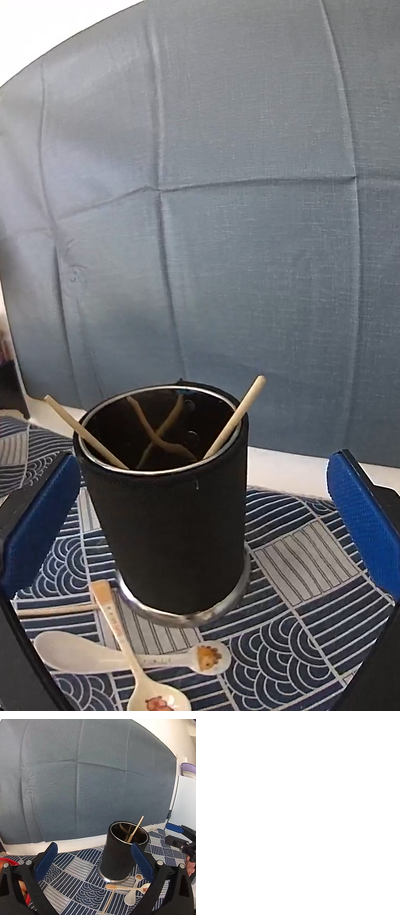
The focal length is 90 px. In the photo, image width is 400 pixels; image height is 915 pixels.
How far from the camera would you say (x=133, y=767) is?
13.66 inches

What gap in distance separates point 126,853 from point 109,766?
293 millimetres

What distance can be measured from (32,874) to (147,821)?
641mm

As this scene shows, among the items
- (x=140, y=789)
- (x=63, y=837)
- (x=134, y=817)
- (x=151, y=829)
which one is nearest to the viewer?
(x=63, y=837)

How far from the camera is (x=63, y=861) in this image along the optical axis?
276mm

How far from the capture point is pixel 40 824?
297 mm

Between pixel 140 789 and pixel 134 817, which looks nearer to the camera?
pixel 140 789

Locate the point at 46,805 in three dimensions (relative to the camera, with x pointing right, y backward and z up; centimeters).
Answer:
(-17.6, -27.8, 4.1)

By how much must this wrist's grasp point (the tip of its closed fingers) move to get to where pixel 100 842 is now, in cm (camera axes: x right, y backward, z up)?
(1.6, -27.5, -7.9)

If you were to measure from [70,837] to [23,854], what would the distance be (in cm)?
22.4

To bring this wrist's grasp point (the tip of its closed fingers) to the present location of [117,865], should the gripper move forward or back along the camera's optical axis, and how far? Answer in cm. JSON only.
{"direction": "forward", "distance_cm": 6.8}

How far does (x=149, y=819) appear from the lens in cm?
55.4

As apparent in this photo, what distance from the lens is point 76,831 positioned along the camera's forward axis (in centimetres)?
37.6

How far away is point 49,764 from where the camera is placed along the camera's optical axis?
0.227 m

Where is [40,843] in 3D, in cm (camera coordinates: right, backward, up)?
(-24.3, -32.7, -11.4)

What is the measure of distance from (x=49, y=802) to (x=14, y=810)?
14.6cm

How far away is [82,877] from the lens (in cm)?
23.5

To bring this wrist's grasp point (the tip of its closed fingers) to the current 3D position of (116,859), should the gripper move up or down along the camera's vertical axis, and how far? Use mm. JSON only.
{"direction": "down", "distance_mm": 63}

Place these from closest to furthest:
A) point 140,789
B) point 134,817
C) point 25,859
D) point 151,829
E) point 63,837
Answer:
point 25,859, point 63,837, point 140,789, point 134,817, point 151,829

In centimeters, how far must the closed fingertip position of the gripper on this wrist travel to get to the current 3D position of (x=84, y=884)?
18.2

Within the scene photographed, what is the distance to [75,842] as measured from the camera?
378mm

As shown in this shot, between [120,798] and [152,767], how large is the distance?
11.16 inches

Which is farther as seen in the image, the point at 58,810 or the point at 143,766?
the point at 143,766

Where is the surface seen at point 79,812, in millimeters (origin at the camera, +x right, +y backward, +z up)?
(-69, -342, 17)

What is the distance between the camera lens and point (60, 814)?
31.5cm

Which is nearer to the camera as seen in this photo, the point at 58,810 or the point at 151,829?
the point at 58,810

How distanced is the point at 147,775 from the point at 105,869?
1.506 ft
